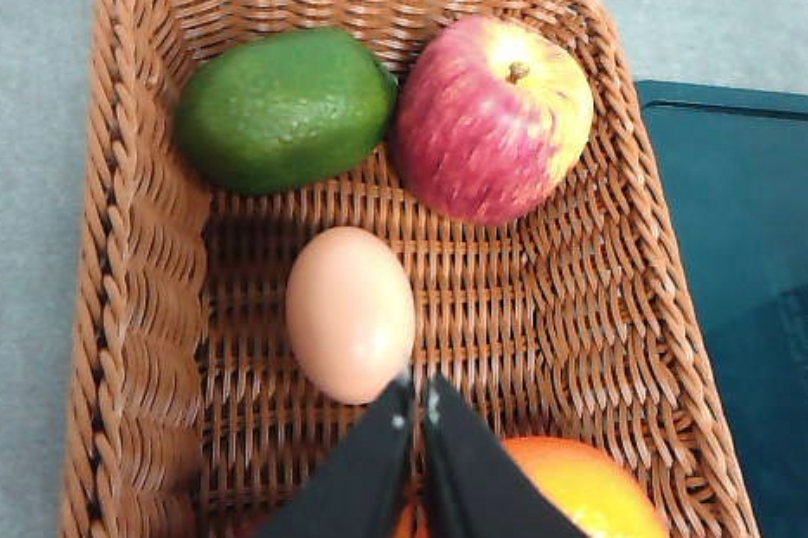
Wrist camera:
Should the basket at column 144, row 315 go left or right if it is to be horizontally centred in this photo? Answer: Right.
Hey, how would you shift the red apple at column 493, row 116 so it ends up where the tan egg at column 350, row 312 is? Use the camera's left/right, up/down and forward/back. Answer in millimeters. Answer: Left 47 mm, down 65 mm, back 13 mm.
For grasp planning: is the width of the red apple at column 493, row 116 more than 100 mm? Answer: No.
